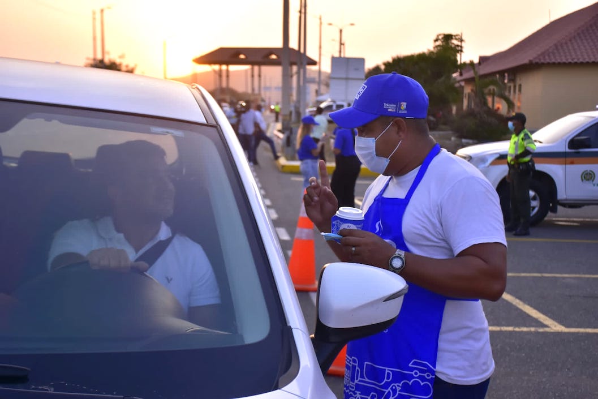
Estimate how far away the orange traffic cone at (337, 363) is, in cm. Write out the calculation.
Opposite edges: (344, 345), (341, 376)
Real span ≈ 21.1 cm
Apparent span = √((344 - 341)² + (376 - 345)²) = 31 px
Focal length ≈ 770 px
Distance from the camera = focal length × real span / apparent span = 770 × 21.1 / 31 = 524.1 cm
